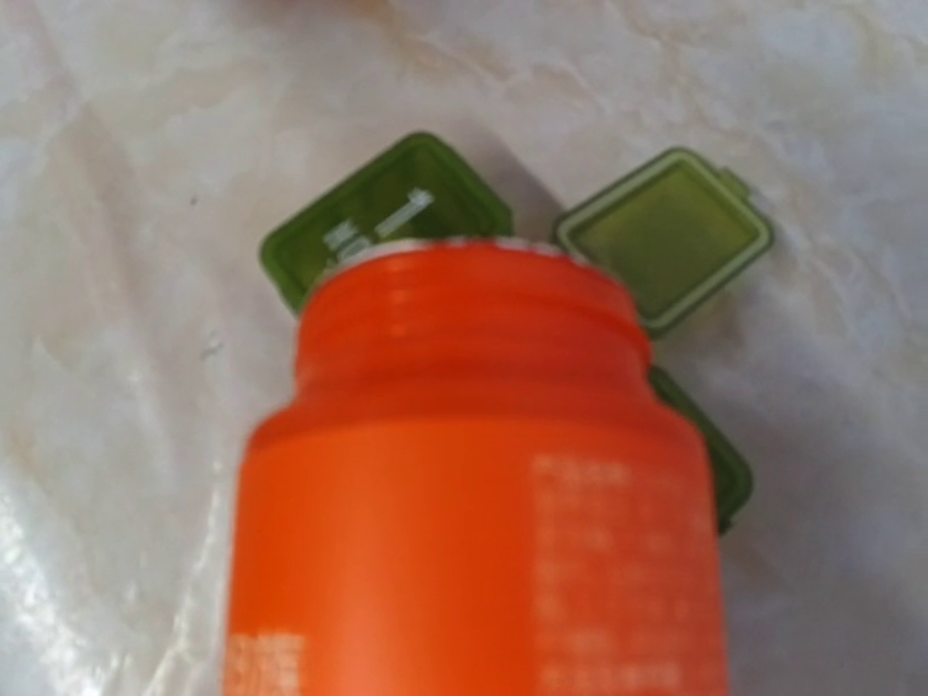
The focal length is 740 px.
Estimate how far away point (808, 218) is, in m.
0.151
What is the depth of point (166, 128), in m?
0.168
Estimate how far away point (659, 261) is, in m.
0.134
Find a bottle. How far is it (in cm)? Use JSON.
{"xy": [474, 499], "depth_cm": 5.5}
